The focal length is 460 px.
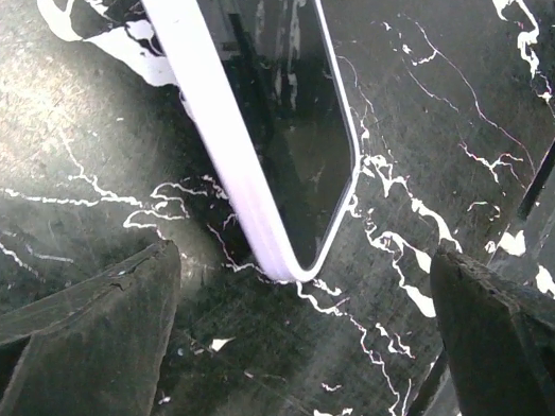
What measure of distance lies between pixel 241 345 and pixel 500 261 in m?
0.143

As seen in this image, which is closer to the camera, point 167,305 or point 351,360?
point 167,305

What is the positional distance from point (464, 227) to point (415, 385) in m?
0.078

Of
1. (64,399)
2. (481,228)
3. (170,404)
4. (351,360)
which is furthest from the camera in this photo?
(481,228)

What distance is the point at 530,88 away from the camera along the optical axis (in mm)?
232

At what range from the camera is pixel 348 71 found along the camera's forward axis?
18.8 centimetres

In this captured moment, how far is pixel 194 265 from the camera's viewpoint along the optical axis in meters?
0.166

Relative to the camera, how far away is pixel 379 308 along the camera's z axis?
0.199m

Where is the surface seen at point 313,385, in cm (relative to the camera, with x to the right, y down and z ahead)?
(1.5, 7.2, 18.7)

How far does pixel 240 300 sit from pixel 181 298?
0.071 feet

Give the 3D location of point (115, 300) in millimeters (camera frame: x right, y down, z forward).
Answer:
(-35, 20, 103)

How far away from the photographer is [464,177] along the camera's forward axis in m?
0.216

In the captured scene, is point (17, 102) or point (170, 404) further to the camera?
point (170, 404)

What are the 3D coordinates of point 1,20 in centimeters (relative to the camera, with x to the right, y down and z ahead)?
(-8.2, -5.6, 14.0)

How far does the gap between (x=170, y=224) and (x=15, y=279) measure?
4.9cm

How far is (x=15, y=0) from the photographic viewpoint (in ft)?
0.465

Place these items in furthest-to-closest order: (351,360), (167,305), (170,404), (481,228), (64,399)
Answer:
(481,228) > (351,360) > (170,404) > (167,305) > (64,399)

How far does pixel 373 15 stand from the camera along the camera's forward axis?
0.191 meters

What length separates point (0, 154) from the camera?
0.466 ft

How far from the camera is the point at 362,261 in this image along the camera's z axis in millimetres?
194

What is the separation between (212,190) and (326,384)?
0.306 feet

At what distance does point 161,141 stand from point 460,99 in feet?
0.461
